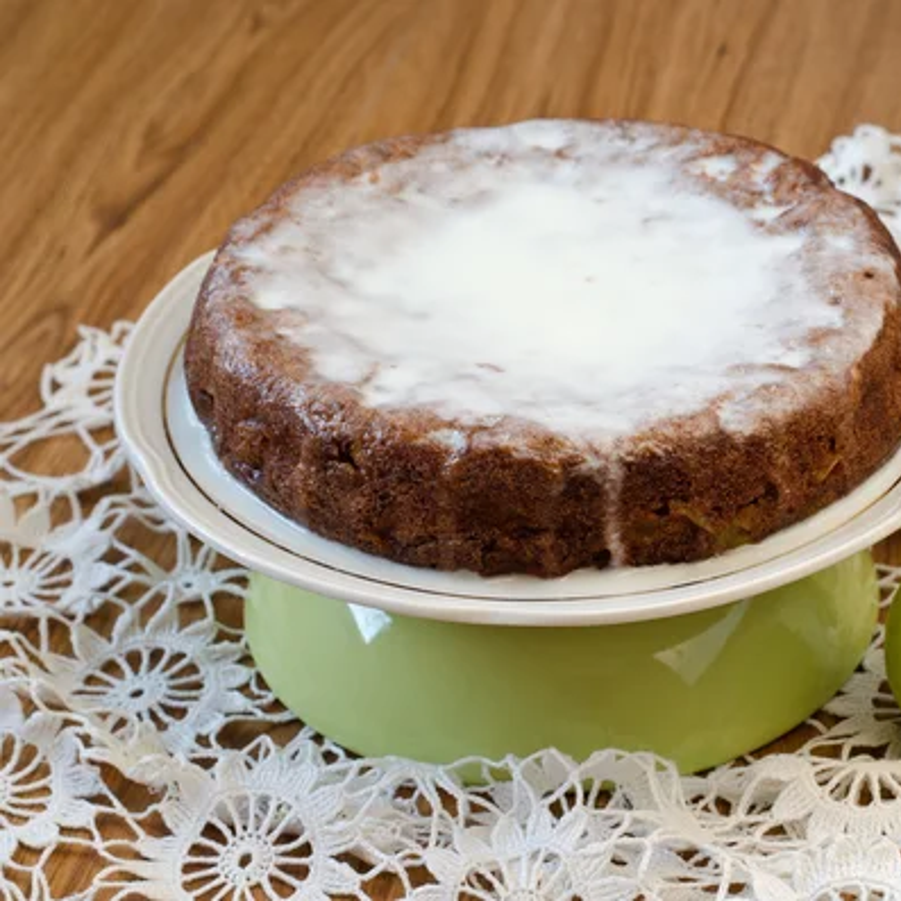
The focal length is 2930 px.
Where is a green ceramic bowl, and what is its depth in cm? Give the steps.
Position in the image: (563, 675)
Endpoints: (268, 679), (854, 666)
Size in pixels = √((854 - 268)² + (679 - 666)²) = 586 px
Real size ≈ 18.1 cm
Depth = focal length × real size / size in pixels = 2930 × 18.1 / 586 = 90.5 cm
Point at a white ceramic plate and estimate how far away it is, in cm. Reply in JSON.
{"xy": [573, 595], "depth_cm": 84.6}
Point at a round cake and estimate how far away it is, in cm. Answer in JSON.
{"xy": [559, 346], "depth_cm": 88.7}
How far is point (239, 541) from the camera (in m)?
0.857
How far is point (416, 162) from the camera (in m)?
0.976
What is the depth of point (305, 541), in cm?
86.7
